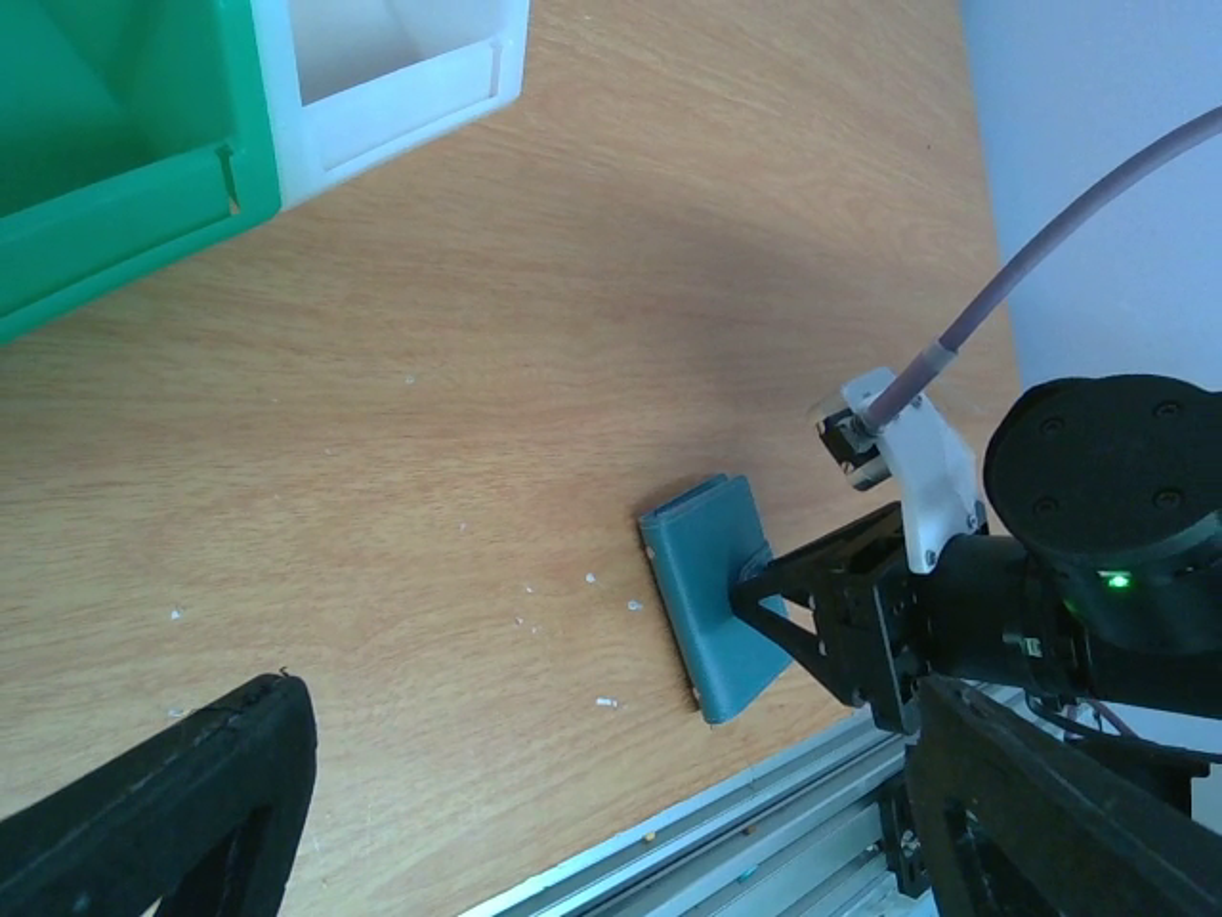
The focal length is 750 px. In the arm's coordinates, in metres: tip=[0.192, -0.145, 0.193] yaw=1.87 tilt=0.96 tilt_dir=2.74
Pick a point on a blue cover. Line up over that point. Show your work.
Blue cover: at (707, 535)
Spot straight below the gripper: (202, 656)
Error right in the image ≈ 0.215 m
Error up in the image ≈ 0.054 m
Image right, in the arm's axes = (cos(yaw), sin(yaw)) = (cos(1.87), sin(1.87)) = (-0.295, 0.956)
Image up, in the arm's axes = (-sin(yaw), cos(yaw)) = (-0.956, -0.295)
Move = error right · image right + error up · image up = 0.215 · (-0.295, 0.956) + 0.054 · (-0.956, -0.295) = (-0.115, 0.190) m
Goal = tip + move = (0.192, -0.145) + (-0.115, 0.190) = (0.077, 0.045) m
Length of the move = √((-0.115)² + 0.190²) = 0.222 m
Already lined up (within 0.02 m)? 0.222 ≥ 0.02, so no
